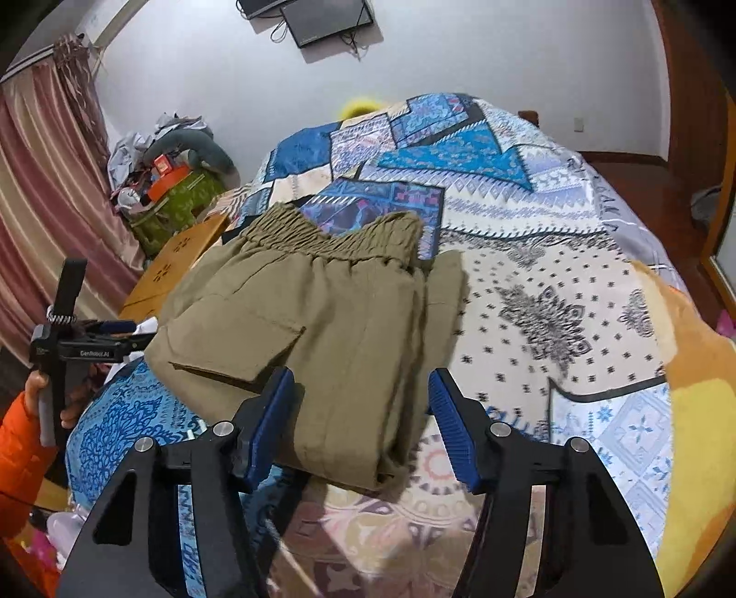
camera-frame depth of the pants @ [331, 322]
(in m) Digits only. 0.154
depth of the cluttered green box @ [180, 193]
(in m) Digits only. 1.283
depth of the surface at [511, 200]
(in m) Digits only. 0.339
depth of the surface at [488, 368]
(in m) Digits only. 0.156
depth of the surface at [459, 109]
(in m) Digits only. 0.517
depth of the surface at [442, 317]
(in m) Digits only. 0.170
